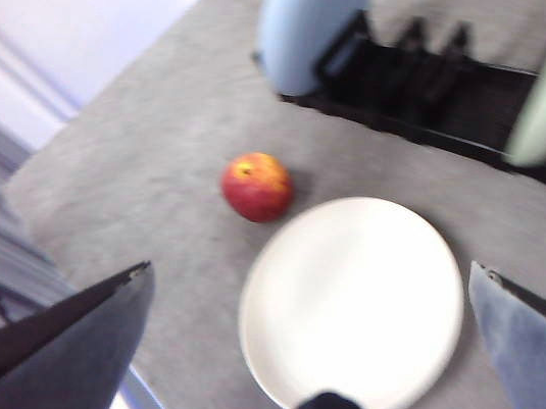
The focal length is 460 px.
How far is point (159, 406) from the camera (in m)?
0.44
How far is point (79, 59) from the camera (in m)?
1.40
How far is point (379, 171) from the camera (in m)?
0.50
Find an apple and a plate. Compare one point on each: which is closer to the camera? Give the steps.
Apple: at (255, 184), depth ~ 47.6 cm
Plate: at (350, 313), depth ~ 41.5 cm
Comparison: 41.5 < 47.6
Closer to the camera: plate
